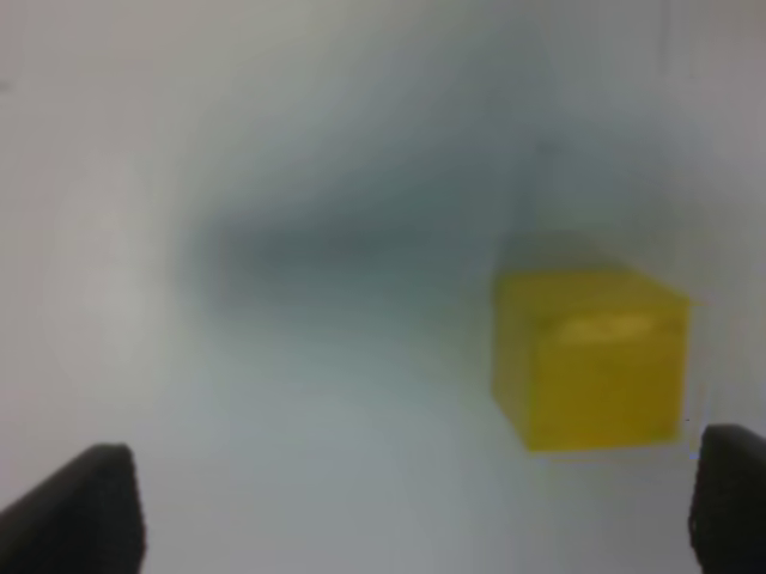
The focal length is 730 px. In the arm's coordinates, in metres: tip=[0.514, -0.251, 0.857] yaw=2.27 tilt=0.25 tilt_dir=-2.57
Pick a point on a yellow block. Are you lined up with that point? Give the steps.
Yellow block: at (591, 341)
Spot straight below the gripper: (370, 331)
Offset right in the image ≈ 0.056 m
Offset up in the image ≈ 0.006 m
Image right, in the arm's axes = (cos(yaw), sin(yaw)) = (cos(2.27), sin(2.27)) = (-0.644, 0.765)
Image up, in the arm's axes = (-sin(yaw), cos(yaw)) = (-0.765, -0.644)
Move = offset right × image right + offset up × image up = 0.056 × (-0.644, 0.765) + 0.006 × (-0.765, -0.644) = (-0.041, 0.039) m
Target = tip + move = (0.514, -0.251) + (-0.041, 0.039) = (0.473, -0.212) m
Distance to move = √((-0.041)² + 0.039²) = 0.057 m
Lined up (within 0.02 m)? 0.057 ≥ 0.02, so no
